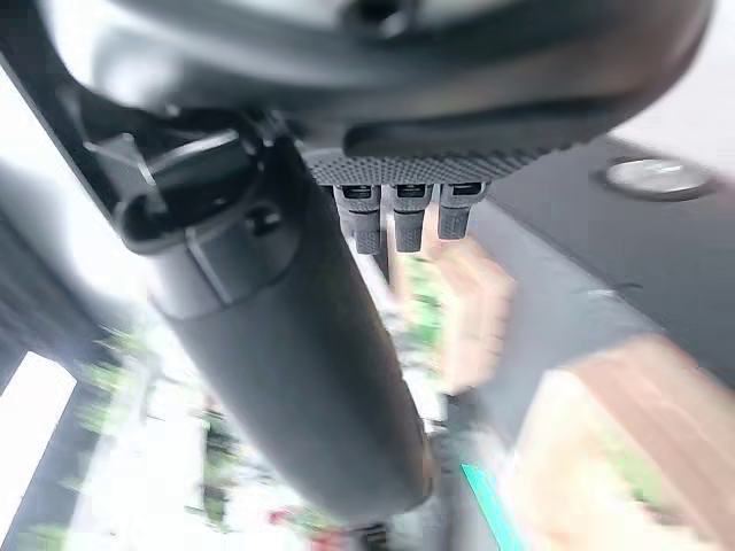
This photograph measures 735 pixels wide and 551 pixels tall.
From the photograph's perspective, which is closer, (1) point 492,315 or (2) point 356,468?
(2) point 356,468

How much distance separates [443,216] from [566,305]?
566 millimetres

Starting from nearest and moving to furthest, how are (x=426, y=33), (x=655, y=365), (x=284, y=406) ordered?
(x=426, y=33)
(x=284, y=406)
(x=655, y=365)

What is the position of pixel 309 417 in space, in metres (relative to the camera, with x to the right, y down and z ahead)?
(-0.011, 0.026, 0.068)

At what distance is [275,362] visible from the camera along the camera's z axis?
6.2cm

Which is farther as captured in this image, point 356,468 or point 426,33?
point 356,468

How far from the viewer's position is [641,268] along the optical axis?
0.52m

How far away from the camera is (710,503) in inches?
12.30

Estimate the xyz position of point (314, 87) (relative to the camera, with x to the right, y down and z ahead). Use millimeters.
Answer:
(-7, -28, 48)

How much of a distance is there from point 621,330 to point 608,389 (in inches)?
6.27

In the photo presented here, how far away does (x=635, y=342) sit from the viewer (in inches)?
17.38

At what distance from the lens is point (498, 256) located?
2.505 feet

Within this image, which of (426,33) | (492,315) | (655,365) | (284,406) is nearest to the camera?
(426,33)

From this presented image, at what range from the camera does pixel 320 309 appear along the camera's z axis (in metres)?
0.06

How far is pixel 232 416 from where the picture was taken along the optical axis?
0.07m

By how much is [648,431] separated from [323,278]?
0.46 meters

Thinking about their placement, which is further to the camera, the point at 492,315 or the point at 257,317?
the point at 492,315

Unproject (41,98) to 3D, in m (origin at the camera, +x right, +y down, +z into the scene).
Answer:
(-0.046, -0.027, 0.049)

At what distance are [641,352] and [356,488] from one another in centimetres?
49.4

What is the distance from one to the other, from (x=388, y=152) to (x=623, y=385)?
481mm

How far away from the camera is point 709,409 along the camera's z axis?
0.37m

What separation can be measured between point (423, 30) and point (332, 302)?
42mm

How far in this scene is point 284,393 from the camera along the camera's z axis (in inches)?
2.54
